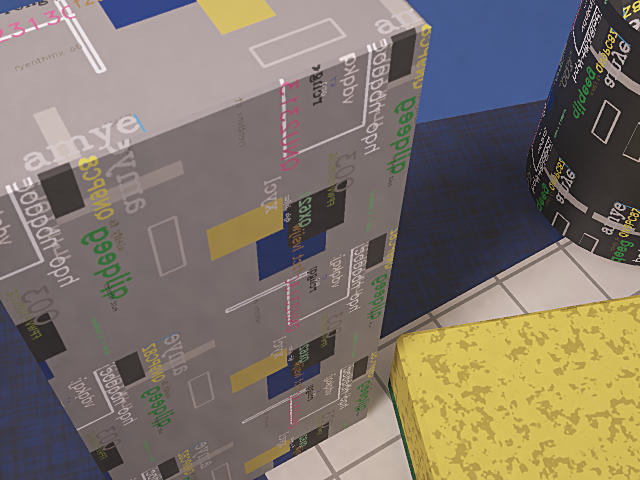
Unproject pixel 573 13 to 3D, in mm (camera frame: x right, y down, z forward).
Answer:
(486, -435, 1576)

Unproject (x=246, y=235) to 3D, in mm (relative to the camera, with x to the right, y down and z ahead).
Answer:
(-15, -1, 167)

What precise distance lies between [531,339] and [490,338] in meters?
0.014

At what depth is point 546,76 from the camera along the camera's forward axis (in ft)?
4.843

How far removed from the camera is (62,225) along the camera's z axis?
13.6 cm

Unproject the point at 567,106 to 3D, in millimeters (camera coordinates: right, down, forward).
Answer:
(91, -49, 301)

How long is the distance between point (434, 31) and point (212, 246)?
145.0cm

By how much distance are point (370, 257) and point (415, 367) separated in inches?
3.02

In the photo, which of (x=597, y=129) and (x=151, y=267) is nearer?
(x=151, y=267)

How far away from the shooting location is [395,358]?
0.918ft

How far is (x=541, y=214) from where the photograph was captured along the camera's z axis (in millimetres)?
350

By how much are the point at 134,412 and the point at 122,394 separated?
12 mm

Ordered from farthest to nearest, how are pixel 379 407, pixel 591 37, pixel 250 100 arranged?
1. pixel 379 407
2. pixel 591 37
3. pixel 250 100

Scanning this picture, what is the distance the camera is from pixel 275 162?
15.4cm

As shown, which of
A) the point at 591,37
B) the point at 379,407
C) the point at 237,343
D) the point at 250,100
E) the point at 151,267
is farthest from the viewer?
the point at 379,407

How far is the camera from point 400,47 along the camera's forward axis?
0.485ft

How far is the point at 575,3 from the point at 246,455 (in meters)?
1.524

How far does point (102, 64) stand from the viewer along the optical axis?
0.140 metres

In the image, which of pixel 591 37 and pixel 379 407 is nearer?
pixel 591 37

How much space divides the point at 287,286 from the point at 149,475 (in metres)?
0.080

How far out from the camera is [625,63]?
0.264 m

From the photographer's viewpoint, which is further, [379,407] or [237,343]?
[379,407]

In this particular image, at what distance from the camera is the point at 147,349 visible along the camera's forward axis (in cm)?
18.0
